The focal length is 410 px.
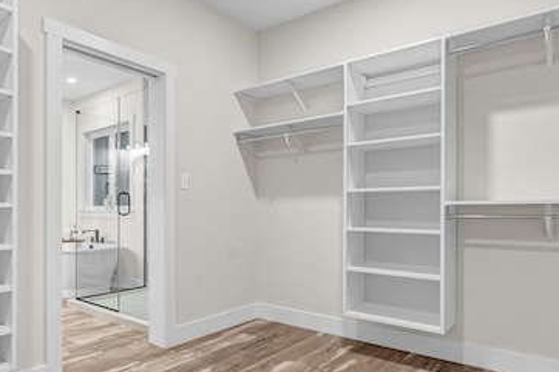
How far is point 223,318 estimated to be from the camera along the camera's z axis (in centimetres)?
339

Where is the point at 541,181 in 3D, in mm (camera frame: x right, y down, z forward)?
(1504, -15, 2706)

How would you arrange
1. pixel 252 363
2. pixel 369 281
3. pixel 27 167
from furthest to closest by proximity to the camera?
1. pixel 369 281
2. pixel 252 363
3. pixel 27 167

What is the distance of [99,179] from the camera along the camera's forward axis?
15.4ft

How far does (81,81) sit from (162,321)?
10.9ft

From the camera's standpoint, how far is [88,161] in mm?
4707

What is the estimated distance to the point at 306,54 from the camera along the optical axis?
12.1ft

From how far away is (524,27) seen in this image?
267 cm

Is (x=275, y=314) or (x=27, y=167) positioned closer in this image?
(x=27, y=167)

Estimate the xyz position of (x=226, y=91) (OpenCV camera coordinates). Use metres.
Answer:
(-0.49, -0.81, 3.60)

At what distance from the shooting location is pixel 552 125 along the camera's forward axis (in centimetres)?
270

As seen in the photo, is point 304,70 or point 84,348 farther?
point 304,70

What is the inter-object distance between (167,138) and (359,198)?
1499 millimetres

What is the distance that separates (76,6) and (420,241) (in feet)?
9.02

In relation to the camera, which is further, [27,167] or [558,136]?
[558,136]

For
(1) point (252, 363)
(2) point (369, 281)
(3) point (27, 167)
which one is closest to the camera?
(3) point (27, 167)

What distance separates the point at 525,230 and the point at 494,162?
0.45 metres

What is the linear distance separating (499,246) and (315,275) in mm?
1346

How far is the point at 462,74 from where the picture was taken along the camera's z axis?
297cm

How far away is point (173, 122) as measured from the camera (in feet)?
10.1

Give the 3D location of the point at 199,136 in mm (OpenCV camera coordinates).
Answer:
(-670, -396, 3312)

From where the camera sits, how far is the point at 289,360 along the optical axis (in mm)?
2769

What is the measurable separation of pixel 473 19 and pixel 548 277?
169cm
